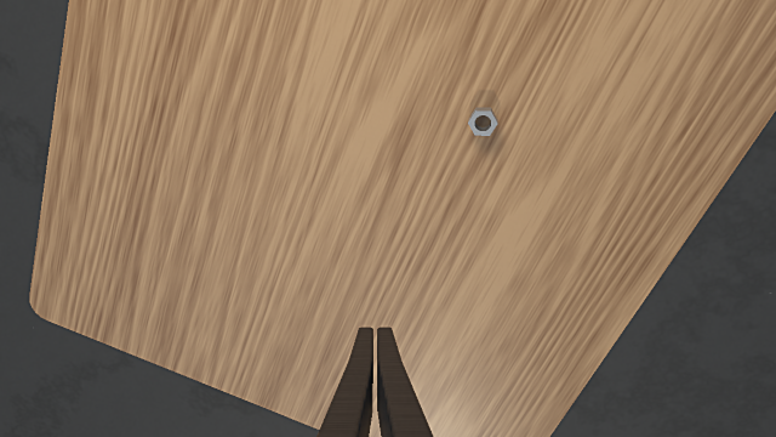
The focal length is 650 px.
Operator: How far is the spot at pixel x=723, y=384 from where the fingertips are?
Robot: About 392 mm from the spot at pixel x=723, y=384.
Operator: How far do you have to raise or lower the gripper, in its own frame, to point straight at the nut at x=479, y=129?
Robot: That's 33 mm up, gripper frame.
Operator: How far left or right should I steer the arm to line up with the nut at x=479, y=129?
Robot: Roughly 66 mm right.
